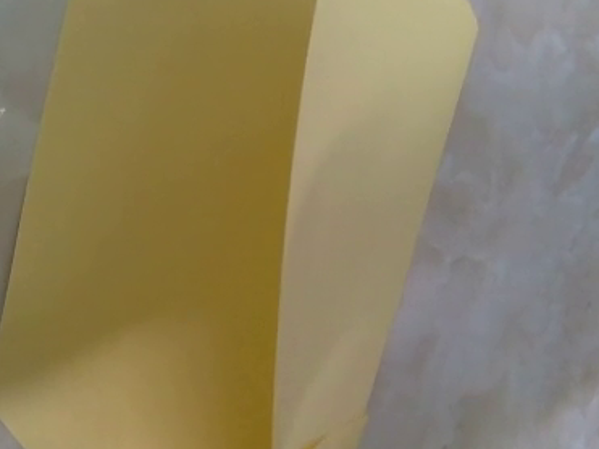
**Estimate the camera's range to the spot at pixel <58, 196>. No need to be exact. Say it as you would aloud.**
eleven centimetres

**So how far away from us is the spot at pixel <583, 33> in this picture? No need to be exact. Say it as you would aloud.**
twenty-one centimetres

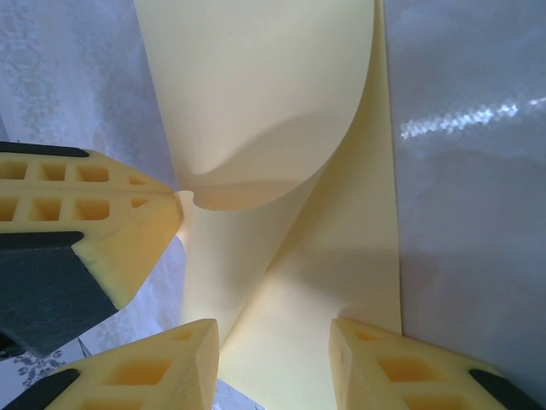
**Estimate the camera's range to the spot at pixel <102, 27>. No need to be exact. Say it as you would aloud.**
fifteen centimetres

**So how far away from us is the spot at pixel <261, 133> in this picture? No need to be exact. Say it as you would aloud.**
nine centimetres

